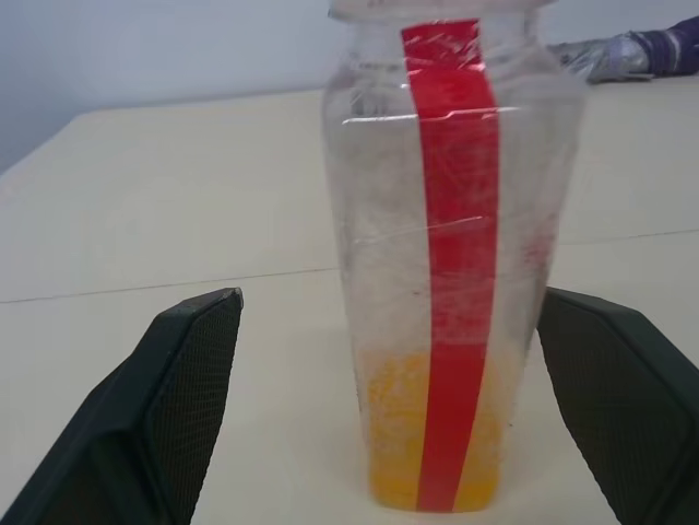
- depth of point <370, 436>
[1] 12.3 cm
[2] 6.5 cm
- 1
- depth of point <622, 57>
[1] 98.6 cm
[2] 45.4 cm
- 2
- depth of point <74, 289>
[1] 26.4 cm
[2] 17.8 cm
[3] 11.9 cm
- 1
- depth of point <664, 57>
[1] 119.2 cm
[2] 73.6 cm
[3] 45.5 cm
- 3
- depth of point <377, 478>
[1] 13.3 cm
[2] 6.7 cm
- 1
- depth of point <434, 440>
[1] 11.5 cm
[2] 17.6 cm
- 1
